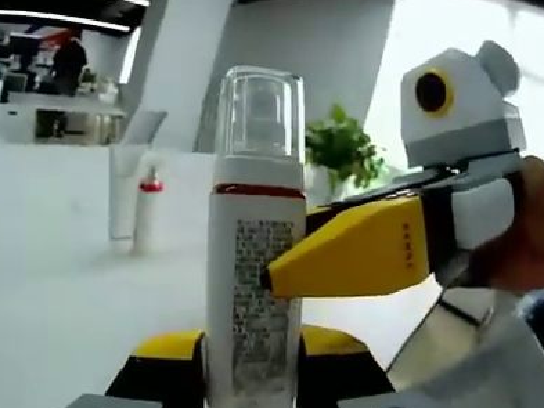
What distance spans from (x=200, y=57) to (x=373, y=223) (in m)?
3.181

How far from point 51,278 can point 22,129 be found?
2113mm

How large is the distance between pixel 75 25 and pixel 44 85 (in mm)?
2187

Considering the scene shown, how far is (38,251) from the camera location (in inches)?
14.21

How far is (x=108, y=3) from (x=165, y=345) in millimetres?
6156

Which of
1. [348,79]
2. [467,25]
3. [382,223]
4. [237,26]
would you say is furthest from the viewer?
[237,26]

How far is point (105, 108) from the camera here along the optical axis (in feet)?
7.878

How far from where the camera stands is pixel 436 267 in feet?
0.269

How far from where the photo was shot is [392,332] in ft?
1.450

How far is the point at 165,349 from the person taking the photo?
87 millimetres

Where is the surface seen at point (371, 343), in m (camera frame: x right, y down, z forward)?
(0.159, 0.219, 0.406)

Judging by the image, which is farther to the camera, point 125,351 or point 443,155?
point 125,351

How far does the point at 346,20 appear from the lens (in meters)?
2.473

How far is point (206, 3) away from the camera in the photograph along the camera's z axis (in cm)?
250.0

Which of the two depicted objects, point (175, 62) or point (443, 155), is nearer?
point (443, 155)

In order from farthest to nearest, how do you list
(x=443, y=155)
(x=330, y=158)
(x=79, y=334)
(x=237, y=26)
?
(x=237, y=26), (x=330, y=158), (x=79, y=334), (x=443, y=155)

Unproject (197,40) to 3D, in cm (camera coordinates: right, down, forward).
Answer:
(-75.5, -169.3, 263.8)

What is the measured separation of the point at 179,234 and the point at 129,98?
2.741 metres

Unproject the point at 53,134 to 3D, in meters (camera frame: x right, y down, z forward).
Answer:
(-3.025, -0.948, 3.169)

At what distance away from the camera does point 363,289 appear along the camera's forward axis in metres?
0.074

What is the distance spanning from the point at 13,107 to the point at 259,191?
2478 millimetres

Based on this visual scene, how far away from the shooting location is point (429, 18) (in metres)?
1.953

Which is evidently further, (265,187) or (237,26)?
(237,26)
